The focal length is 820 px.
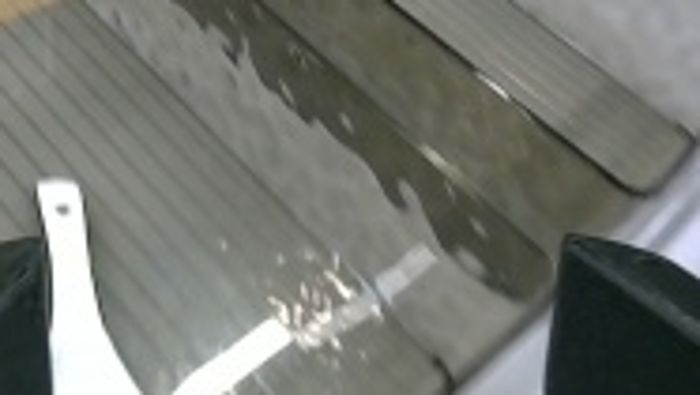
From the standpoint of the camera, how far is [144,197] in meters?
0.304

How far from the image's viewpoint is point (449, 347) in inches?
11.39

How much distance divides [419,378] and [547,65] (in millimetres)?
194

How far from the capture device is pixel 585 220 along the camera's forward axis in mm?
290

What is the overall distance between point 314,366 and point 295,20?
13.7cm

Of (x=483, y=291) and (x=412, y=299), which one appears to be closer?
(x=483, y=291)

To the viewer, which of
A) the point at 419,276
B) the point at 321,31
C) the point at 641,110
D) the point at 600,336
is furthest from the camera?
the point at 641,110

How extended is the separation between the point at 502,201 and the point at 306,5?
4.14 inches

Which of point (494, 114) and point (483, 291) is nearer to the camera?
point (483, 291)

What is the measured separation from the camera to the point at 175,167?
0.316 m

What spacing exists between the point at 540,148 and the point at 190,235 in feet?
0.415

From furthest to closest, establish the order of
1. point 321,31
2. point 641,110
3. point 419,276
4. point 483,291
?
point 641,110 → point 321,31 → point 419,276 → point 483,291

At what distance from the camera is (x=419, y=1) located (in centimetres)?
42.4

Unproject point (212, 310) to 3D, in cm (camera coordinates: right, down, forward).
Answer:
(-4.9, 4.0, 28.4)

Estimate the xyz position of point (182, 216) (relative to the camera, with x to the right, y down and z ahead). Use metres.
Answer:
(-0.064, 0.007, 0.304)

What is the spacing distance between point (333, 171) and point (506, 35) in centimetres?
17.3

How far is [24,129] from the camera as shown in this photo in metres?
0.306

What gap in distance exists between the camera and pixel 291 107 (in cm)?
29.1

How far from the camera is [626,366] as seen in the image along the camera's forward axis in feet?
0.289

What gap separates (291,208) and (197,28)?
7.8 centimetres

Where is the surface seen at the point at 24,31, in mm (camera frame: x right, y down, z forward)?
(-140, -71, 336)

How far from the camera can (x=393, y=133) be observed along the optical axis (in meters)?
0.262
